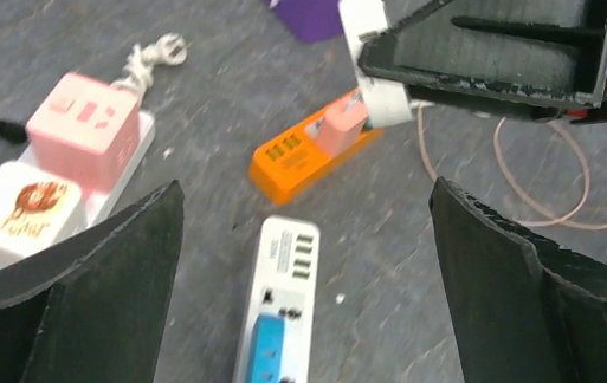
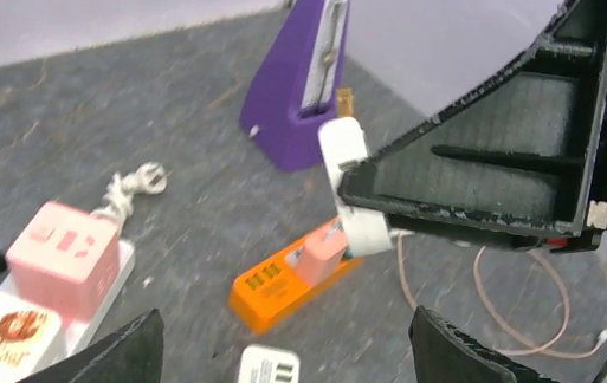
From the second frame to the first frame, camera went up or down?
down
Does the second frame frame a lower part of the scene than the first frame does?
no
